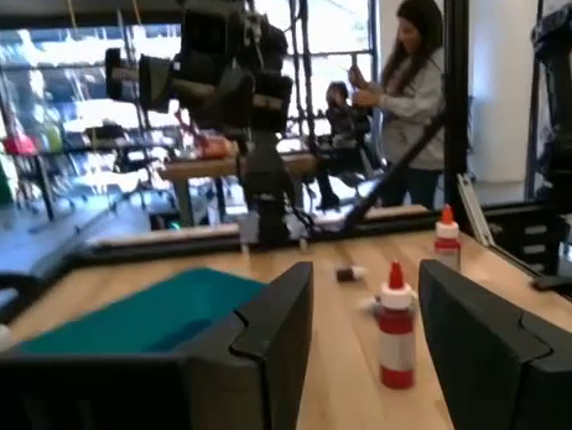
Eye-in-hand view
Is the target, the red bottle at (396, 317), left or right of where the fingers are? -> right
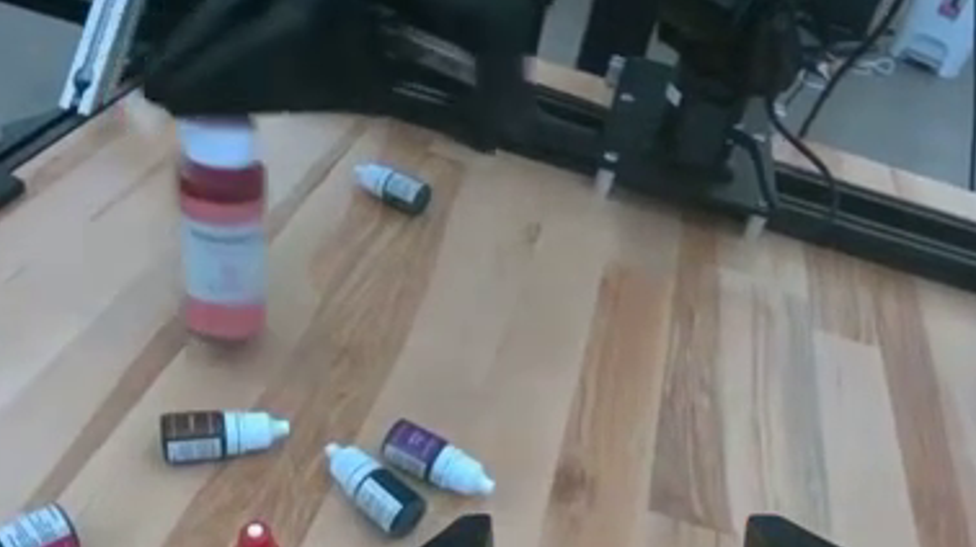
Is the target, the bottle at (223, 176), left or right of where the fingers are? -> left
